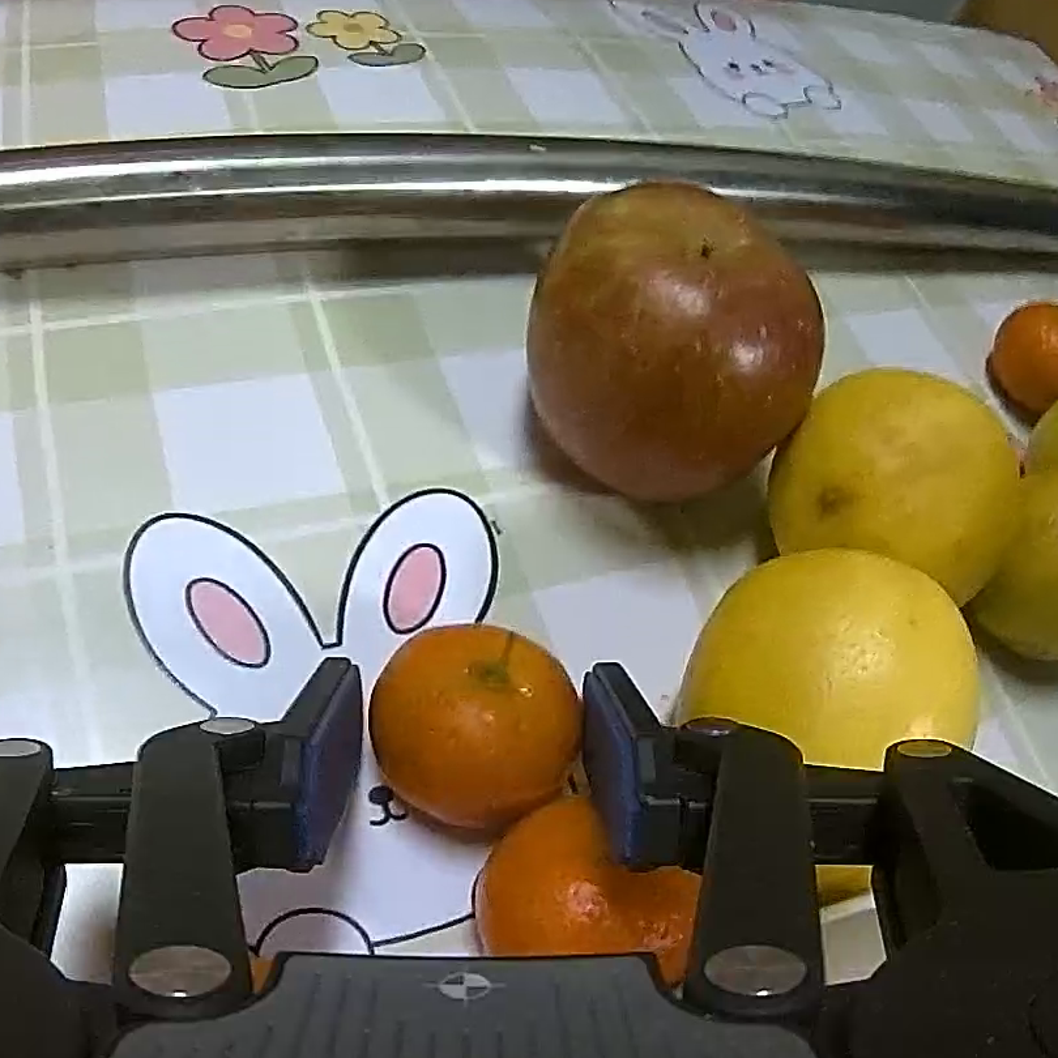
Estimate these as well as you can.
Q1. Any idea how wide the red apple located at column 675, row 342 is? No need to be exact. Tell me briefly.
A1. Probably around 6 centimetres.

Q2. Kindly provide the distance between the red apple located at column 675, row 342 and the small orange mandarin located at column 476, row 724. No need to be exact. Tell me briefly.
A2. Around 8 centimetres, point to point.

